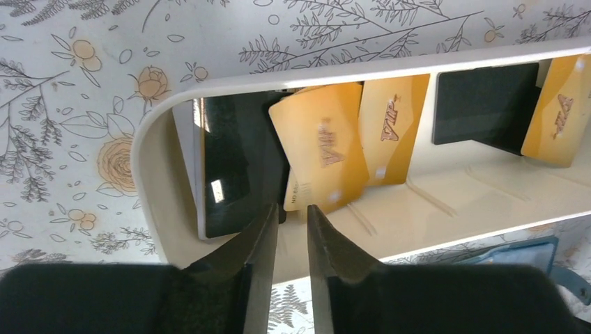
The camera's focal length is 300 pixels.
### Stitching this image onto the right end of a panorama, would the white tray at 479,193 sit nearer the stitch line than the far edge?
no

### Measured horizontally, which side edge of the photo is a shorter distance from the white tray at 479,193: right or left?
right

